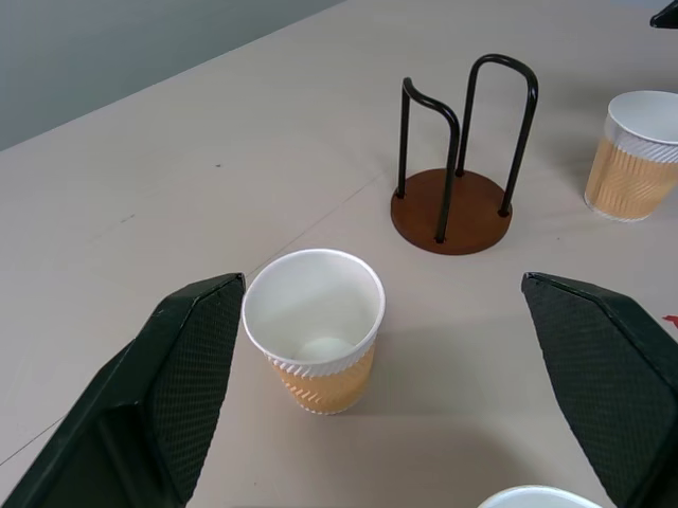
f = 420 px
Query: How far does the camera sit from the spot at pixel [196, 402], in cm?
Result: 7.3 cm
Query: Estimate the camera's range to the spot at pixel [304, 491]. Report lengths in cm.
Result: 23.9 cm
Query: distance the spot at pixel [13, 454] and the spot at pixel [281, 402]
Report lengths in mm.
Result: 179 mm
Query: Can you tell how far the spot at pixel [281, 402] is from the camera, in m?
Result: 0.273 m
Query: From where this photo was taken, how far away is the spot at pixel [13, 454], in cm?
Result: 27.0 cm
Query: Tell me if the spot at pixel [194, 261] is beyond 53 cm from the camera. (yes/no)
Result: No
